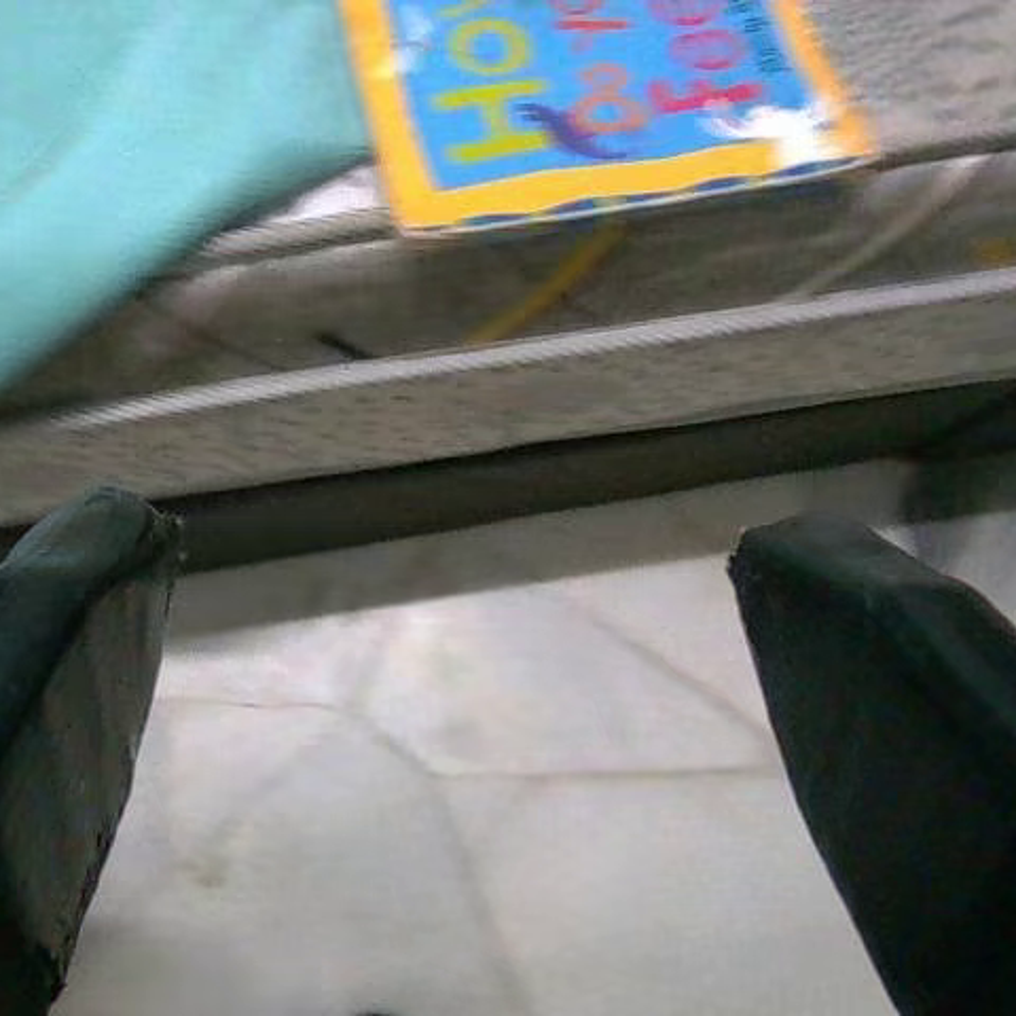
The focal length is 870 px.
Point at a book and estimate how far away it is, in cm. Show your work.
Position in the image: (519, 111)
Edges: (369, 116), (862, 116)
Size in the image = 862 - 369 = 493 px
True size: about 18.8 cm
Depth = focal length * true size / size in the image = 870 * 18.8 / 493 = 33.2 cm
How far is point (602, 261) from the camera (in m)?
0.33
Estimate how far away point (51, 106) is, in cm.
33.4
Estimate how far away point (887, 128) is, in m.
0.33
